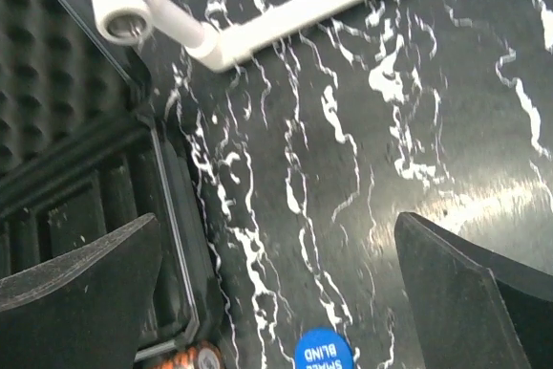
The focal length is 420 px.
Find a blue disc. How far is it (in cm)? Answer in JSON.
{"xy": [324, 358], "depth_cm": 32.7}
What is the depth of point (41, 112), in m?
0.428
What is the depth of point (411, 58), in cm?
34.8
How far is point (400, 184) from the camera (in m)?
0.332
